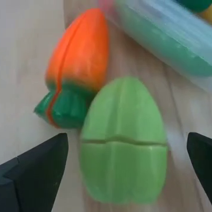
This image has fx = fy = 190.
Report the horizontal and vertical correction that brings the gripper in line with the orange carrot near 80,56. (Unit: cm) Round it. Left by 3 centimeters; up by 4 centimeters
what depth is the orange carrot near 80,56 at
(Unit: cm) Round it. ~12 centimeters
